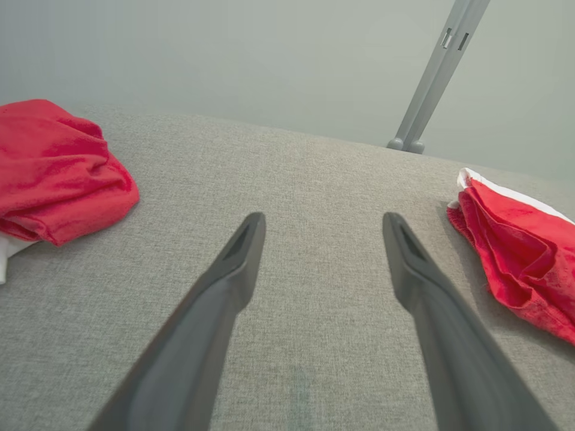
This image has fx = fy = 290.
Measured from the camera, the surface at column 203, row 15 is 561 millimetres away.
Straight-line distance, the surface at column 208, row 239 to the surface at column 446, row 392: 199 millimetres.
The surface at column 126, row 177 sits 260 millimetres from the camera.
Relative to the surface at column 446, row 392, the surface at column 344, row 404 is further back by 109 millimetres.
